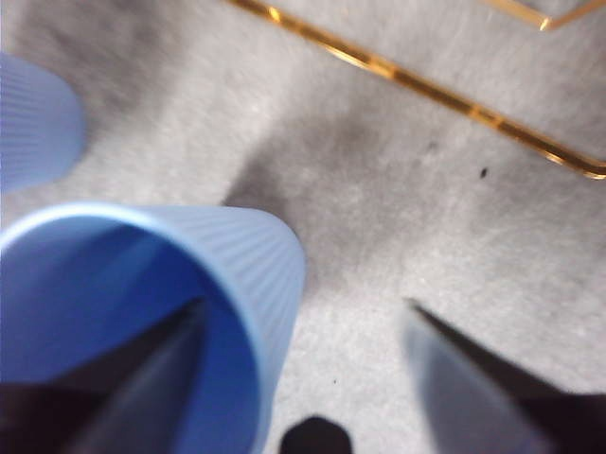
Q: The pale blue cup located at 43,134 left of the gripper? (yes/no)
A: Yes.
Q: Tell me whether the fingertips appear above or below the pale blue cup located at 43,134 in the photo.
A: The fingertips appear below the pale blue cup located at 43,134 in the photo.
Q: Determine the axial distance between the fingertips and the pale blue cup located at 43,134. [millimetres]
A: 67 millimetres more.
